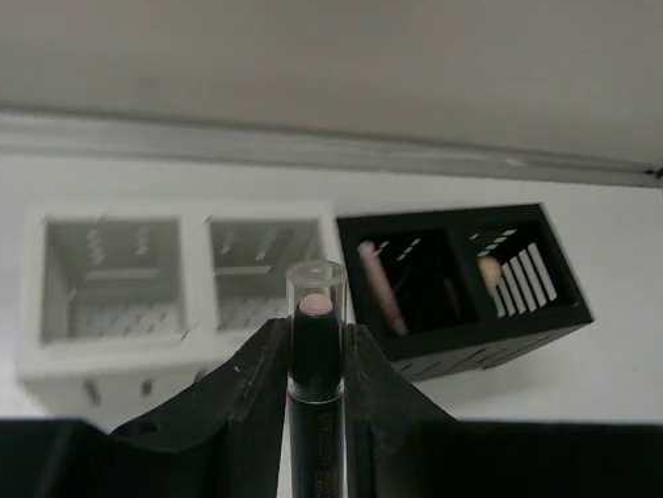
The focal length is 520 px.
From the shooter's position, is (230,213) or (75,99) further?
(75,99)

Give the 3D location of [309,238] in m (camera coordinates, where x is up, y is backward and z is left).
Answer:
(0.007, -0.364, 0.016)

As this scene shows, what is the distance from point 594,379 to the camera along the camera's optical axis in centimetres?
52.0

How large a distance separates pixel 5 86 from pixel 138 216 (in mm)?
251

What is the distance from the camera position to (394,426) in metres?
0.074

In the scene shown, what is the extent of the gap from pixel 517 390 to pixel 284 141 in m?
0.346

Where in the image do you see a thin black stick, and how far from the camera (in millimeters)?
(315, 451), 148 millimeters

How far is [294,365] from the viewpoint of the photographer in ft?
0.461

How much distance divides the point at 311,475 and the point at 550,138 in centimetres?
61.4

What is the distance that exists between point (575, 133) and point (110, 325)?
0.584 metres

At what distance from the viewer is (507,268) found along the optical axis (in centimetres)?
45.2

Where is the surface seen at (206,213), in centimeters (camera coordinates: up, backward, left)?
(2.2, -32.4, 7.8)

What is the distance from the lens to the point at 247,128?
546 millimetres

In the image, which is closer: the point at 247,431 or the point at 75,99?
the point at 247,431

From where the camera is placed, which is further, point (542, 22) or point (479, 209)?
point (542, 22)

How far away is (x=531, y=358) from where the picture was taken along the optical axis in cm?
50.8

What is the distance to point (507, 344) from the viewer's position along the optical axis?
0.374m

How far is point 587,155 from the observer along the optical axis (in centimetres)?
70.2
